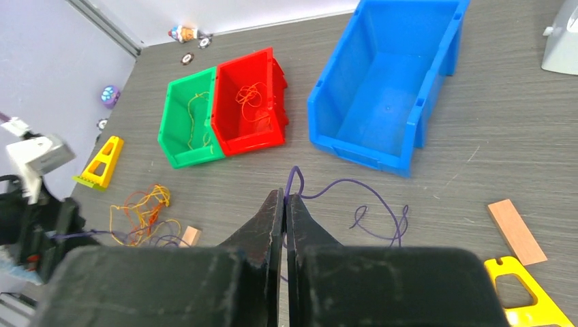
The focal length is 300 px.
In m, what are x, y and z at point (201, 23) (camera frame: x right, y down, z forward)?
(-0.234, -0.370, 0.768)

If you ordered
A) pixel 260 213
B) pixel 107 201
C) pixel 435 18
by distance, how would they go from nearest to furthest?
pixel 260 213, pixel 435 18, pixel 107 201

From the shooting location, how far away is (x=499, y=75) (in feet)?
1.431

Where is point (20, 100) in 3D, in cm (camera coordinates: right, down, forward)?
(-63.5, -15.1, 68.7)

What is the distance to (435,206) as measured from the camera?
39.9cm

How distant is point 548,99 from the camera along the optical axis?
1.305 feet

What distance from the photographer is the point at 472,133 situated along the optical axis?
0.418 meters

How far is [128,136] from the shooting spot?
2.411 ft

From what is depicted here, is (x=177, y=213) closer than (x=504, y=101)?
No

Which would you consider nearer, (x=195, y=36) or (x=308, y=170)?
(x=308, y=170)

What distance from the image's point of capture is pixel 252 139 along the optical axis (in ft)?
1.695

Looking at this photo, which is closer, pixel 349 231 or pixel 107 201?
pixel 349 231

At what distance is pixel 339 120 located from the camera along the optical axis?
0.493 m

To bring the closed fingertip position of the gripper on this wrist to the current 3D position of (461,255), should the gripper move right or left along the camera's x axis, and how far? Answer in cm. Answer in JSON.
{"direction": "right", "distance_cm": 2.3}

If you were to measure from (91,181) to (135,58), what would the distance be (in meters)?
0.454

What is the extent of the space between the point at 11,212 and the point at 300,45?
544 mm

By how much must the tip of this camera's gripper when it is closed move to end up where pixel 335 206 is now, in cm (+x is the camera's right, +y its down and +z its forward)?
(7.2, 4.7, 30.5)

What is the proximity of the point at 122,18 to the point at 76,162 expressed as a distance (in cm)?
42.2

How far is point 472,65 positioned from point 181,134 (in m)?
0.542

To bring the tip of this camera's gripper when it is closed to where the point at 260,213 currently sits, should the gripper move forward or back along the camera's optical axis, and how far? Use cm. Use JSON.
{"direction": "back", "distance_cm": 3.9}

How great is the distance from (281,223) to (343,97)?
0.410m

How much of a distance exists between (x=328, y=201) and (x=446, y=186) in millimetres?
167

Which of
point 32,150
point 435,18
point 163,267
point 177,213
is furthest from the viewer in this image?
point 177,213

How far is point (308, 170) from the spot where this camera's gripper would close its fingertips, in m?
0.350

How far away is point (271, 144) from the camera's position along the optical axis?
515 millimetres

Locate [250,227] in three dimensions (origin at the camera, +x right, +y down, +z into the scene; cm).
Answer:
(-1.3, 2.0, 9.6)

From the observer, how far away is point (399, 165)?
1.260 feet
